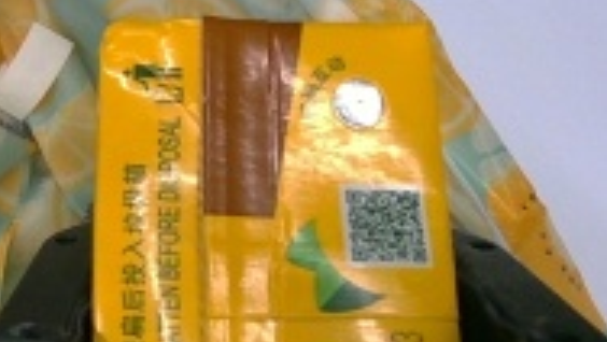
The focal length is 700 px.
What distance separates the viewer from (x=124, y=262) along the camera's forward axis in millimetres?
78

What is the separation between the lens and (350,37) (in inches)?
3.64

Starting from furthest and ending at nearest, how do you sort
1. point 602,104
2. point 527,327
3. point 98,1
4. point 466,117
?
point 602,104 > point 466,117 > point 98,1 > point 527,327

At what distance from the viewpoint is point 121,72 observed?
86 mm

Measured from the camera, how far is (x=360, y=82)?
0.091 metres

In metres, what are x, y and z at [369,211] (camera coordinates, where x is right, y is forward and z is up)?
(0.007, 0.085, -0.005)

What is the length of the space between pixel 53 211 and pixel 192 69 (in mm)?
86

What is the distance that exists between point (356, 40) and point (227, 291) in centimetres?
3.6

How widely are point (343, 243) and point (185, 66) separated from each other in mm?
29

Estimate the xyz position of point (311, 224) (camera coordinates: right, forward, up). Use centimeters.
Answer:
(0.1, 8.3, -0.6)

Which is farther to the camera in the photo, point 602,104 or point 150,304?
point 602,104

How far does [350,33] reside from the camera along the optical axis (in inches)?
3.64

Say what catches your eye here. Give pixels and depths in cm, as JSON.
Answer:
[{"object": "yellow drink carton", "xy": [288, 304], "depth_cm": 8.0}]

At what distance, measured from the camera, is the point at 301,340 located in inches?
3.09

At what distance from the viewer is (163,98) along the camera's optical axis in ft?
0.281

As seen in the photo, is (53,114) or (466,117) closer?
(53,114)

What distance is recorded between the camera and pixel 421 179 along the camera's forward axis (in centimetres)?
8.8
